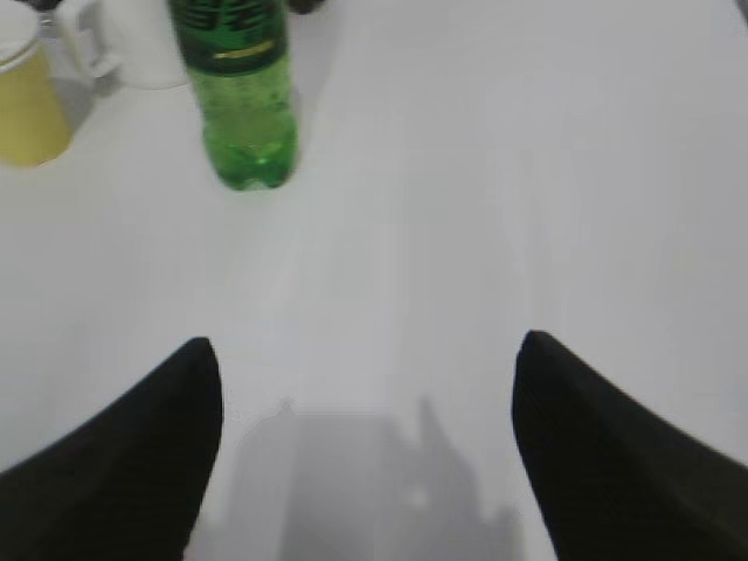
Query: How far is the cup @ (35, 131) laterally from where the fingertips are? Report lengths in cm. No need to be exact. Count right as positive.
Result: -20
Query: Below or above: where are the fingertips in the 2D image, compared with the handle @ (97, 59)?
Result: below
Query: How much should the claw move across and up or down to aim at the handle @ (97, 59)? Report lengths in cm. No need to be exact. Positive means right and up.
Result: (-18, 4)
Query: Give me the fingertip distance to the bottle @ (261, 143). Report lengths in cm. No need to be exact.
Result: 25
